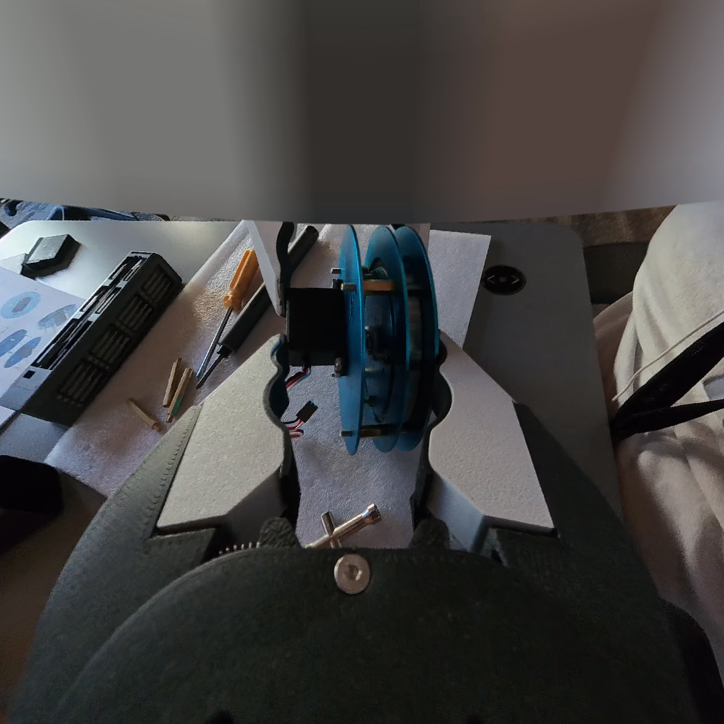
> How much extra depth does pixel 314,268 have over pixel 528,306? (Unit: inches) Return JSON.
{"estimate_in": 2.2}
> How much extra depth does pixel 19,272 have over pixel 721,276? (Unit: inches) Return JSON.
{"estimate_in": 8.5}
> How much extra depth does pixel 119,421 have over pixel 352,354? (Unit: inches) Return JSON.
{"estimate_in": 4.3}
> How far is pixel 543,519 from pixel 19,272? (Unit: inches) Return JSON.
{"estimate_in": 22.6}
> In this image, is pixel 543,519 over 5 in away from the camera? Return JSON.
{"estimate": false}
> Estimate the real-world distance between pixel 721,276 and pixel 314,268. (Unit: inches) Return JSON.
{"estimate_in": 11.0}
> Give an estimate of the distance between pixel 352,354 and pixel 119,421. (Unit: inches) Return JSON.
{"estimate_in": 8.9}
